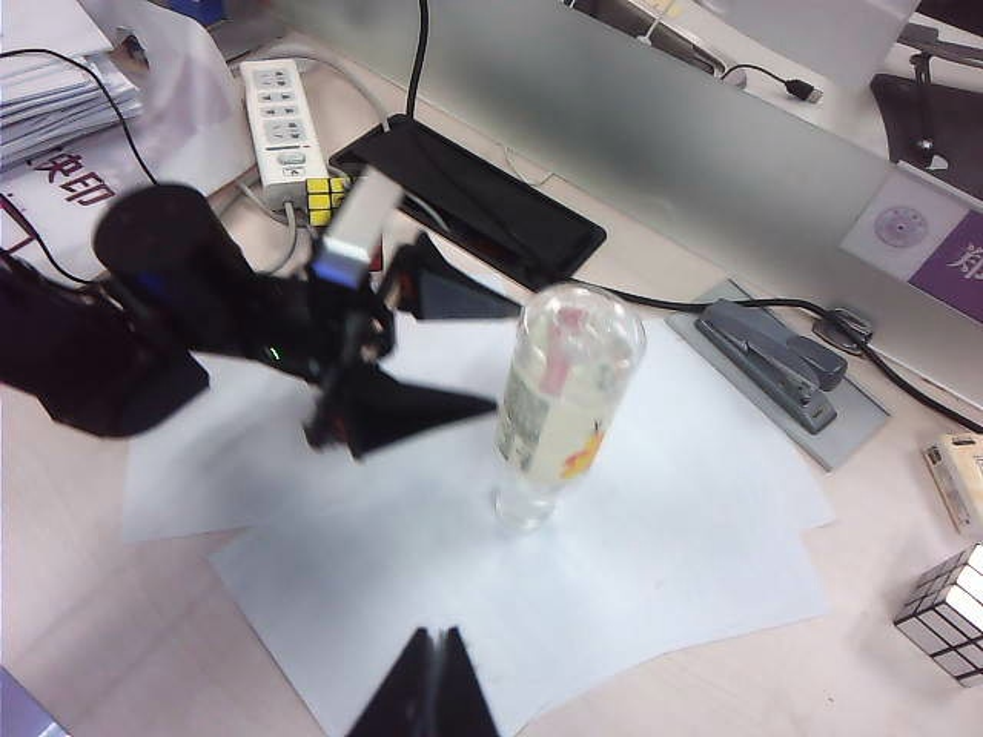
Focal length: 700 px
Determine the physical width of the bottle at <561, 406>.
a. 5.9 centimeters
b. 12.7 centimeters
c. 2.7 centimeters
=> a
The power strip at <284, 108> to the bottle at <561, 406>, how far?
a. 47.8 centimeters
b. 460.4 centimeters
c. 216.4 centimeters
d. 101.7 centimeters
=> a
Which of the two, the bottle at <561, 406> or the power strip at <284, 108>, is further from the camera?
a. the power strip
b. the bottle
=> a
